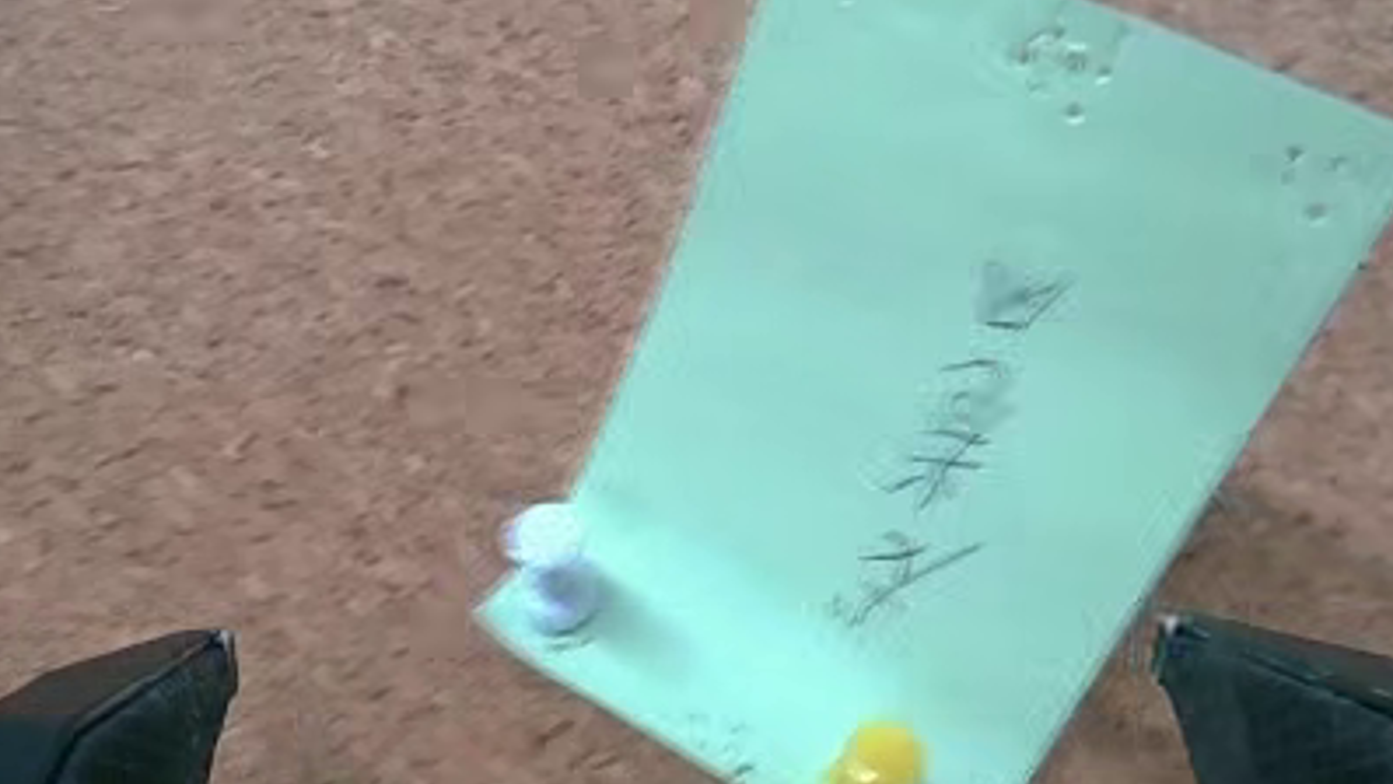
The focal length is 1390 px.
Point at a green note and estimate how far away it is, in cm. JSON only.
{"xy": [981, 526], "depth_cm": 12.4}
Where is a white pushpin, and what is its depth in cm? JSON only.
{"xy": [551, 558], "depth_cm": 12.2}
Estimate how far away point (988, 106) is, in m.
0.117
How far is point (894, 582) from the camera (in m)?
0.128
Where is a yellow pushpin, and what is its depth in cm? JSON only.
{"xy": [876, 778], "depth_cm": 11.4}
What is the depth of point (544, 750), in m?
0.126
